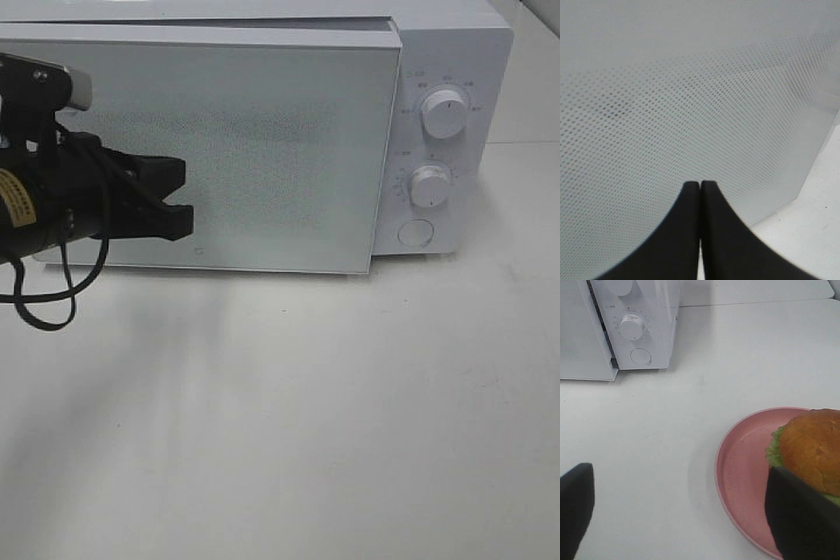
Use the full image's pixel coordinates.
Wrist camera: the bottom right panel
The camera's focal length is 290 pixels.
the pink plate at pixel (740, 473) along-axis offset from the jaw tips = 0.225 meters
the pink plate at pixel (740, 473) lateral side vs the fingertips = Right
